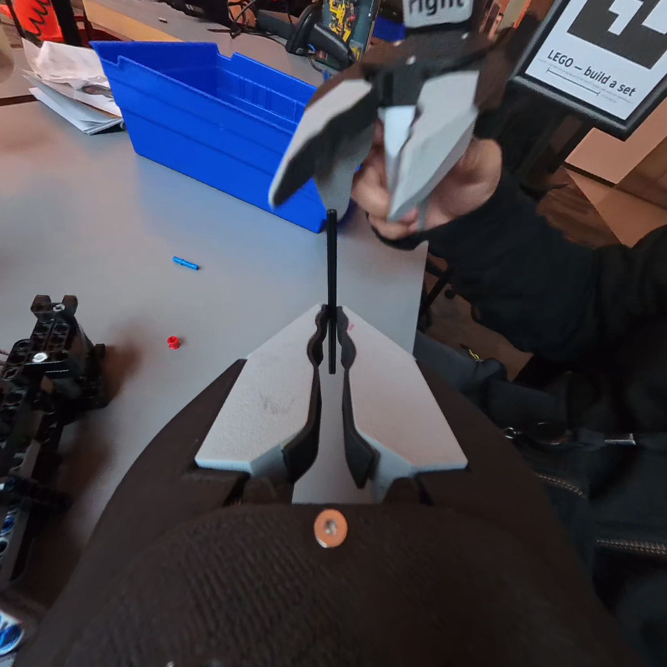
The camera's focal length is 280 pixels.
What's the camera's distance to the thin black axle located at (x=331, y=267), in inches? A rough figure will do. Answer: The camera is separated from the thin black axle located at (x=331, y=267) by 5 in.
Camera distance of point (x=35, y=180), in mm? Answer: In this image, the depth of point (x=35, y=180) is roughly 289 mm.
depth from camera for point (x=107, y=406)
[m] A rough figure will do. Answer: Point (x=107, y=406) sits 0.18 m from the camera.
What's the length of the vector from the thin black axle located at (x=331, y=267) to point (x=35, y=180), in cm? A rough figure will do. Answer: The thin black axle located at (x=331, y=267) and point (x=35, y=180) sit about 37 cm from each other.
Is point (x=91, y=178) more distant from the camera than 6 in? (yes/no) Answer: Yes.
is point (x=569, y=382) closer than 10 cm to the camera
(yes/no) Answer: No.
